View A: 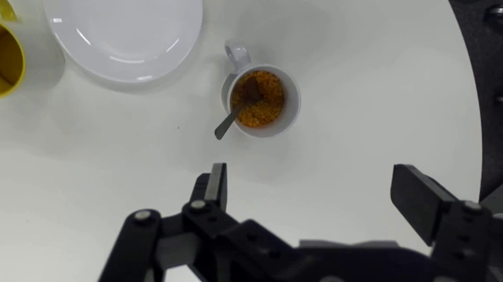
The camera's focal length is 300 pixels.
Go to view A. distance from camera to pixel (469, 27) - 1.293 m
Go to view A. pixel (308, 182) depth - 0.499 m
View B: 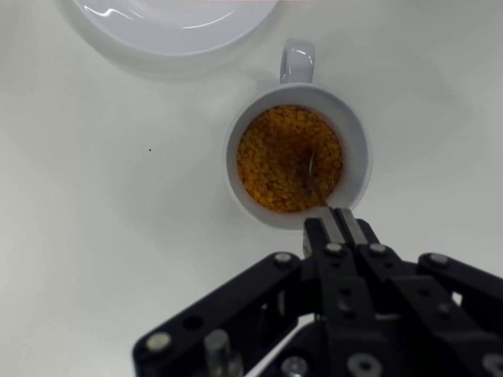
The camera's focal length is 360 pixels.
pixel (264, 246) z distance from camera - 0.314 m
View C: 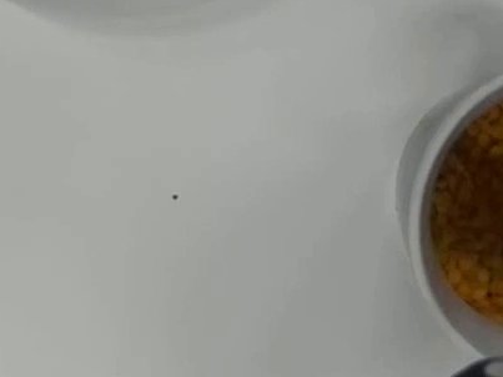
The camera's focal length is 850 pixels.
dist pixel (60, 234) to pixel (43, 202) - 0.012 m
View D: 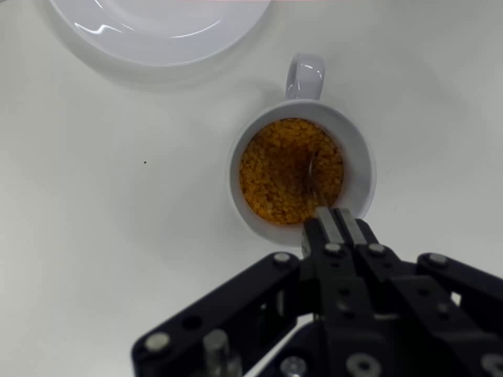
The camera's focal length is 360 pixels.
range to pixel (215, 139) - 0.303 m
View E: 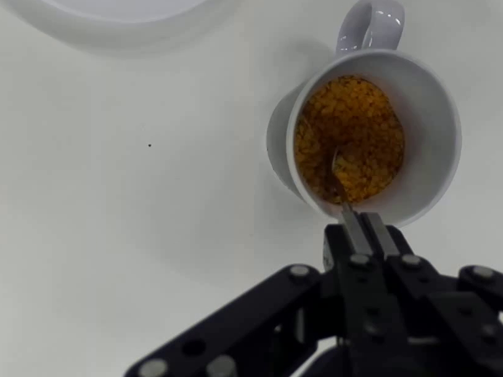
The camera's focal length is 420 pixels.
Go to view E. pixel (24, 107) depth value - 0.283 m
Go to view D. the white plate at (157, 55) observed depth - 0.286 m
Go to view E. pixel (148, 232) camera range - 0.299 m
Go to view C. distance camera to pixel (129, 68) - 0.322 m
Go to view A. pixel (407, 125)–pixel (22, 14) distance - 0.576 m
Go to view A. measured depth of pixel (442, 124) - 0.517 m
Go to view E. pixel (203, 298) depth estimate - 0.308 m
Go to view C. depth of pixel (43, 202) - 0.329 m
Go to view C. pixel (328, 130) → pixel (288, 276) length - 0.056 m
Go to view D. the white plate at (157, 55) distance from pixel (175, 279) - 0.188 m
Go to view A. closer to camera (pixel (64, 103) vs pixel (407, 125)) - Pixel (64, 103)
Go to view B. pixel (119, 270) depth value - 0.316 m
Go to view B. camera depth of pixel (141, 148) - 0.306 m
